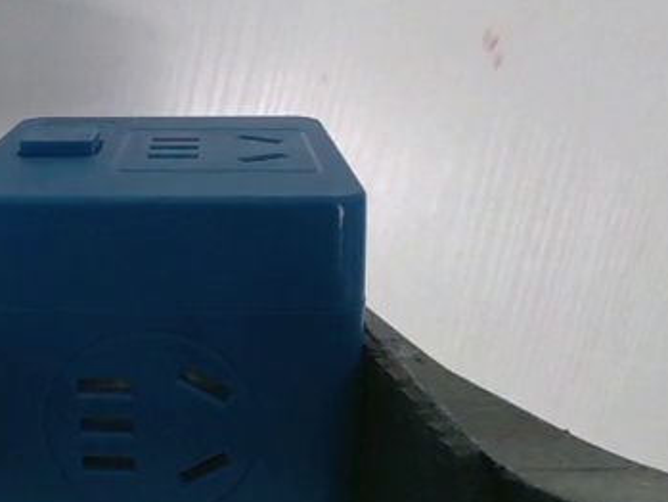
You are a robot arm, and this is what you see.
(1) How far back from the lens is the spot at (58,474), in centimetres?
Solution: 11.4
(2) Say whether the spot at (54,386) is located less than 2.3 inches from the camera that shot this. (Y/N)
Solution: N
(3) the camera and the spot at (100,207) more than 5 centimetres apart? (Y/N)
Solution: Y
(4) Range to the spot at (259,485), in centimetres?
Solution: 11.9
